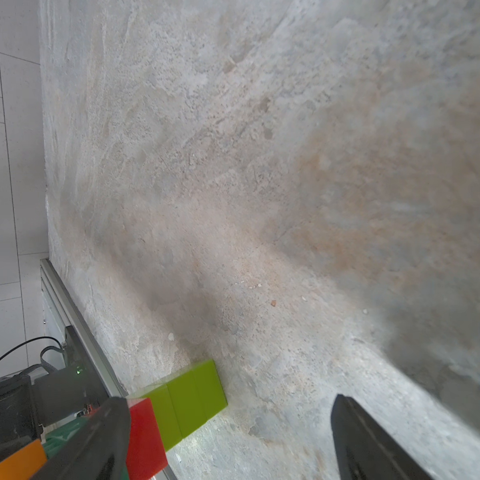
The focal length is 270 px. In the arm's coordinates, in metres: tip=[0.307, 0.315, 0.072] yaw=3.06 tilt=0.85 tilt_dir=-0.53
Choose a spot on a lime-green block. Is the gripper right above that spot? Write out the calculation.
Lime-green block: pixel (206, 375)
Spot straight below the gripper: (312, 351)
Offset right in the picture ≈ -0.074 m
Offset up in the picture ≈ -0.040 m
Picture right, in the arm's axes = (cos(yaw), sin(yaw)) = (cos(3.06), sin(3.06)) = (-0.997, 0.082)
Picture up, in the arm's axes = (-sin(yaw), cos(yaw)) = (-0.082, -0.997)
Move = offset right * picture right + offset up * picture up = -0.074 * (-0.997, 0.082) + (-0.040) * (-0.082, -0.997) = (0.077, 0.034) m
Goal = tip + move = (0.307, 0.315) + (0.077, 0.034) = (0.384, 0.349) m
Length of the move = sqrt(0.077^2 + 0.034^2) = 0.084 m
Lined up (within 0.02 m)? 0.084 >= 0.02, so no
